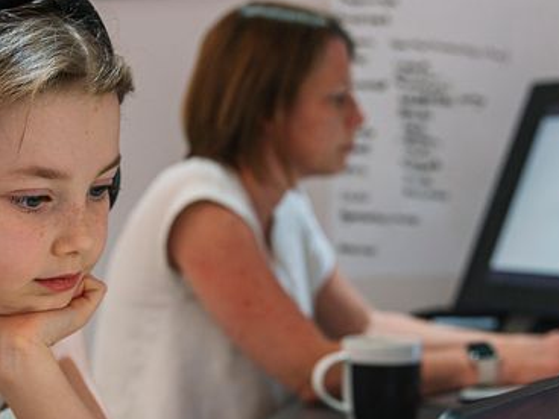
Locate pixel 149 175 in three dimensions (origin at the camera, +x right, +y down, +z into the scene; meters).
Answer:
(-0.25, -0.06, 2.44)

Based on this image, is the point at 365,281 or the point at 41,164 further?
the point at 365,281

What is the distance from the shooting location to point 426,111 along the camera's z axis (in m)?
2.31

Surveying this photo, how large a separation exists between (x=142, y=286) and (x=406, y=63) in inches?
29.1

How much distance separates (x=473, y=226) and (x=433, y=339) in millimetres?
463

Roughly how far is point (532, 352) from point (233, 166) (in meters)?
0.52

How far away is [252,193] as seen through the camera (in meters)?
1.92

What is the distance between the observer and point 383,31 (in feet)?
7.65

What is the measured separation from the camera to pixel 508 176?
2.15 metres

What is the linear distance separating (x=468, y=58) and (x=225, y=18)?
1.72 feet

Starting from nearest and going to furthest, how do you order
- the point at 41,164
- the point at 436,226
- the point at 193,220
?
the point at 41,164
the point at 193,220
the point at 436,226

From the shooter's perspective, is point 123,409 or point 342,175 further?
point 342,175

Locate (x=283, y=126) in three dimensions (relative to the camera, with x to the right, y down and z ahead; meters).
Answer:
(0.00, -0.12, 1.93)

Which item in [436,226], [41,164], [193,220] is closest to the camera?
[41,164]

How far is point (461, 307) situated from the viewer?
2.13 metres

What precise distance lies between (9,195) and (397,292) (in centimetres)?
151

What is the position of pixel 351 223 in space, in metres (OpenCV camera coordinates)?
(0.13, 0.03, 2.36)

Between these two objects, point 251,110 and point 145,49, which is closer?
point 251,110

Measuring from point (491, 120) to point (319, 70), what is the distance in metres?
0.47

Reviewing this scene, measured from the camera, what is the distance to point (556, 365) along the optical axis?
66.2 inches

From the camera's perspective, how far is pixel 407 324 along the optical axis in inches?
80.7

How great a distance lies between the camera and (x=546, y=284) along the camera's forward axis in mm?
2018

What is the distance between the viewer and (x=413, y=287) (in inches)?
92.3
